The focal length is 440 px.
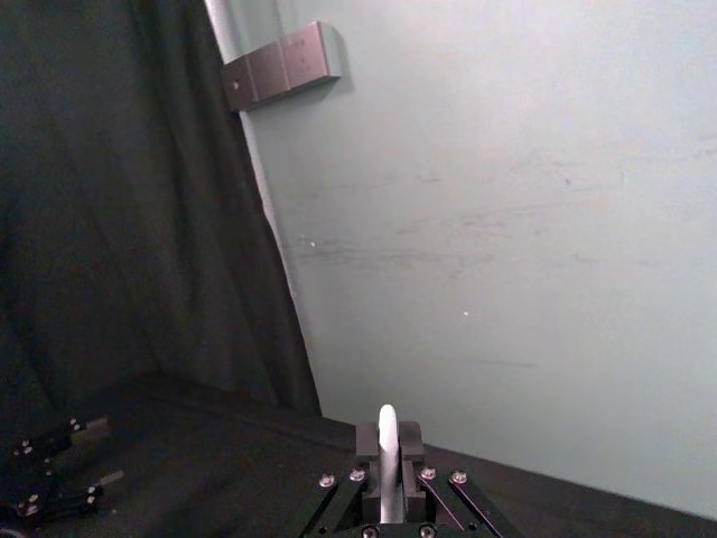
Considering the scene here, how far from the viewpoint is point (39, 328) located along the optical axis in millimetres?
771

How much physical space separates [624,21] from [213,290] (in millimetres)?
831

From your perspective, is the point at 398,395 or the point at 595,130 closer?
the point at 595,130

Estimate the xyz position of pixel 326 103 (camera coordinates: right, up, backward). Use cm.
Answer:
(-5.7, 30.4, -80.5)

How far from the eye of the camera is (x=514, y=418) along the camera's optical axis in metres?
0.79

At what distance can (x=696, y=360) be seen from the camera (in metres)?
0.60

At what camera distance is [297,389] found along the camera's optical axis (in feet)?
3.35

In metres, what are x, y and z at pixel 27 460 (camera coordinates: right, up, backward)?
(-0.307, -0.177, -0.406)

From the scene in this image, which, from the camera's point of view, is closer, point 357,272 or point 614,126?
point 614,126

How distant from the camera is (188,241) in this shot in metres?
0.90

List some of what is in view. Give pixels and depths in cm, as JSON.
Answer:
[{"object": "pale handle", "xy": [387, 462], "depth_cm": 14.6}]

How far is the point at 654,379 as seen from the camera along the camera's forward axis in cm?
63.7

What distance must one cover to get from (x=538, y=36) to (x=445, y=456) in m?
0.55

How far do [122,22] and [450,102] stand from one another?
2.004 feet

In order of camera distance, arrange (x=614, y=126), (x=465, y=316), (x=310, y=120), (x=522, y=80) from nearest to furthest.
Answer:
(x=614, y=126), (x=522, y=80), (x=465, y=316), (x=310, y=120)

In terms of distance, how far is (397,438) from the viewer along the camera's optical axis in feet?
0.49

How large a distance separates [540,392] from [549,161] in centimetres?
38.3

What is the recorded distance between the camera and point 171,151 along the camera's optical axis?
2.843ft
